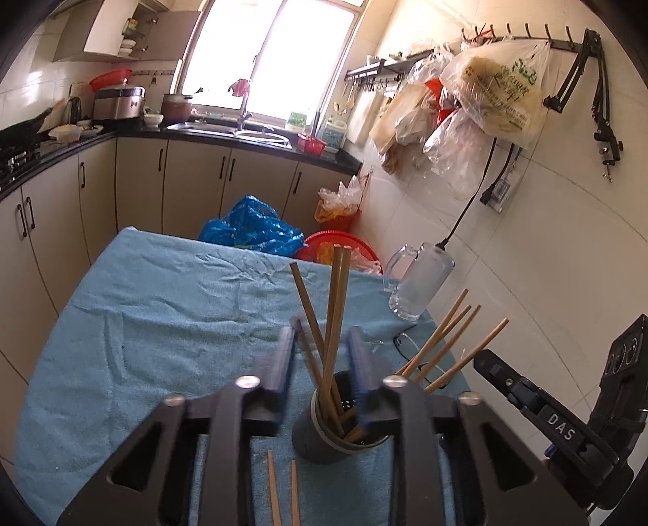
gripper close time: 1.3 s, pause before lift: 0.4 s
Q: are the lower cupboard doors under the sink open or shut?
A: shut
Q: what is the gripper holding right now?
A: nothing
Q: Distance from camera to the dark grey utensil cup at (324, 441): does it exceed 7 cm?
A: yes
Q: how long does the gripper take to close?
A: 1.3 s
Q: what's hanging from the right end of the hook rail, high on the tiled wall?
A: a black strap
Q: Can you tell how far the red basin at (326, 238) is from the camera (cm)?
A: 93.9 cm, roughly.
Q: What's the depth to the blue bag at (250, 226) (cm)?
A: It's roughly 80.8 cm from the lens.
